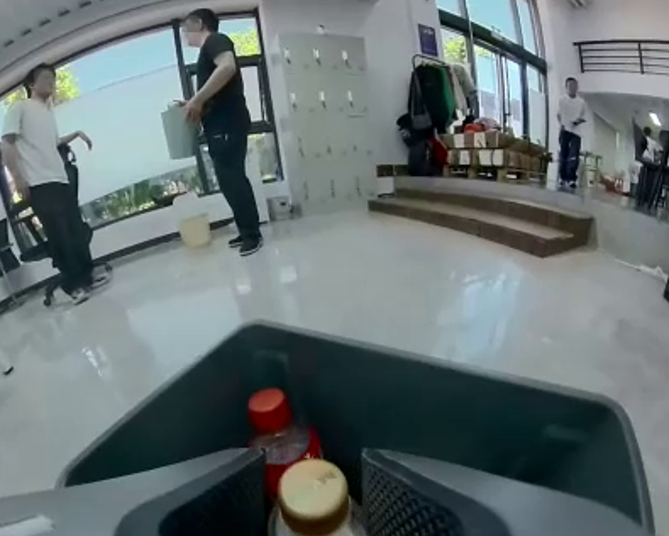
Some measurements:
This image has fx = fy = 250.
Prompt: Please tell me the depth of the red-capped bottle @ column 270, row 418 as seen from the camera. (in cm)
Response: 16.0 centimetres.

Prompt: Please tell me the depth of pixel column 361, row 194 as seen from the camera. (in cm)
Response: 288.9 centimetres.

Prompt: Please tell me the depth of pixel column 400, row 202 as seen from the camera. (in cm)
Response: 226.0 centimetres.

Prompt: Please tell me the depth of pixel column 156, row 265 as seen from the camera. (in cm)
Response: 169.1 centimetres.

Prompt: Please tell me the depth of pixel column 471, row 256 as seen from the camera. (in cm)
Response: 116.3 centimetres.

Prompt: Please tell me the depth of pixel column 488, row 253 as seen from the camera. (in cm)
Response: 120.7 centimetres.

